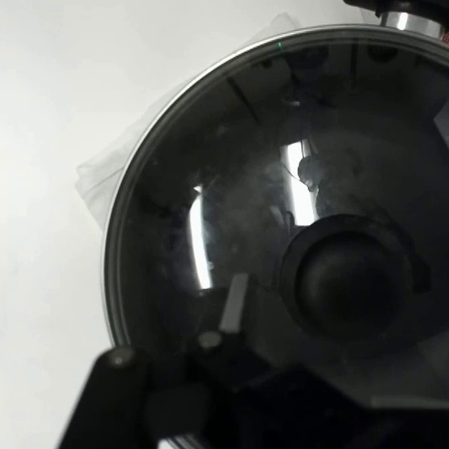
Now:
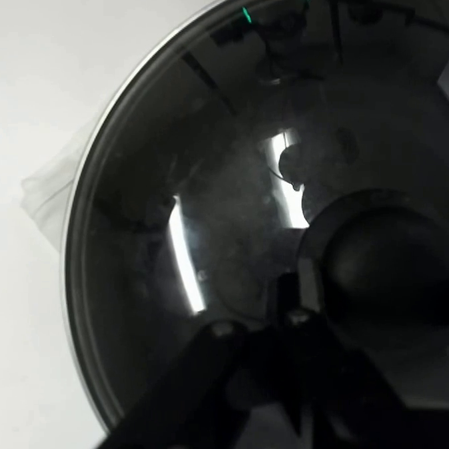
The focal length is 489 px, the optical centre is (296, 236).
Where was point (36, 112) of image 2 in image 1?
[94, 109]
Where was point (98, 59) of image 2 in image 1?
[150, 69]
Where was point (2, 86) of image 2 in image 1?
[69, 84]
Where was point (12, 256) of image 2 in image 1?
[64, 228]
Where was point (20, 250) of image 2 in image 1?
[71, 224]
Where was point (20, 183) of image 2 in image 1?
[76, 168]
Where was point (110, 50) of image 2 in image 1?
[162, 62]
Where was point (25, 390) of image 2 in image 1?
[63, 340]
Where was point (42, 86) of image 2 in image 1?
[102, 87]
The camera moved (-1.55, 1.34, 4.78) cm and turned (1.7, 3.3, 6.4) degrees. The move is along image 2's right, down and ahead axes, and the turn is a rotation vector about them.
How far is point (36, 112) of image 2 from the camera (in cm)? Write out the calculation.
Same point in image 1: (94, 109)
Lens distortion: small
Without the rotation = (94, 109) rotated by (-1.7, -3.3, -6.4) degrees = (49, 146)
Parallax in y = 146 - 112 = 34 px
Pixels from centre = 146 - 236 = -90 px
Depth = (focal length * move down - pixels from centre * move ahead) / parallax = (489 * 1.34 - (-90) * 4.78) / 34 = (655.26 - (-430.2)) / 34 = 1085.46 / 34 = 31.9 cm
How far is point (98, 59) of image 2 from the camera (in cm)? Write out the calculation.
Same point in image 1: (150, 69)
Lens distortion: small
Without the rotation = (150, 69) rotated by (-1.7, -3.3, -6.4) degrees = (103, 101)
Parallax in y = 101 - 59 = 42 px
Pixels from centre = 101 - 236 = -135 px
Depth = (focal length * move down - pixels from centre * move ahead) / parallax = (489 * 1.34 - (-135) * 4.78) / 42 = (655.26 - (-645.3)) / 42 = 1300.56 / 42 = 31.0 cm
